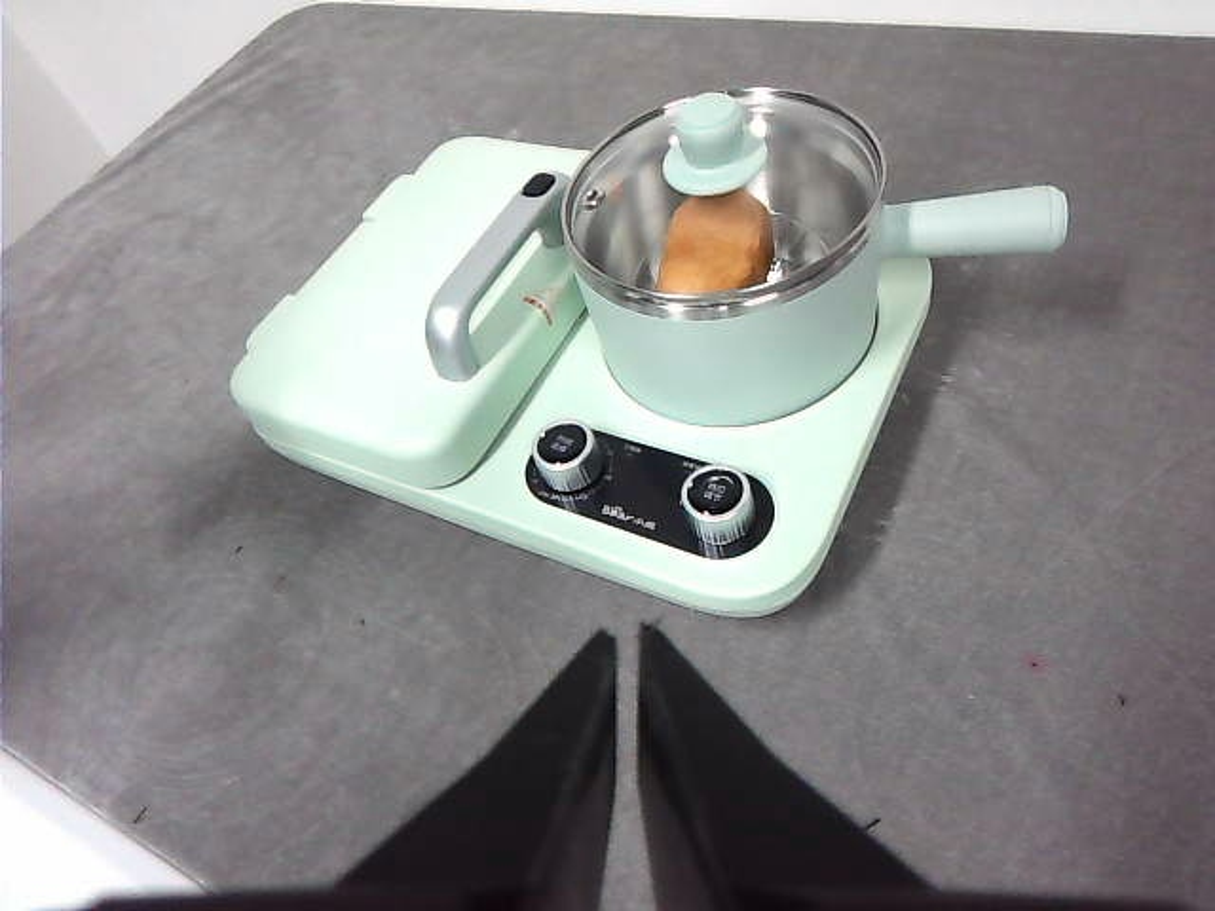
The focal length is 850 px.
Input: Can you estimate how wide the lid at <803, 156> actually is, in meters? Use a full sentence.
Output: The physical width of the lid at <803, 156> comes out to 0.100 m.
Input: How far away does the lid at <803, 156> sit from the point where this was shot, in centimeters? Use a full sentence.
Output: From where the picture was taken, the lid at <803, 156> is about 43.3 cm away.
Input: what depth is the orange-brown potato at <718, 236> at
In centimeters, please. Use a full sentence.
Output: The estimated depth of the orange-brown potato at <718, 236> from the camera is 40.8 cm.
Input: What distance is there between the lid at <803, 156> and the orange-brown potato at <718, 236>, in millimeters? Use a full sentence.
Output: In the real scene, the lid at <803, 156> and the orange-brown potato at <718, 236> are separated by 70 mm, point to point.
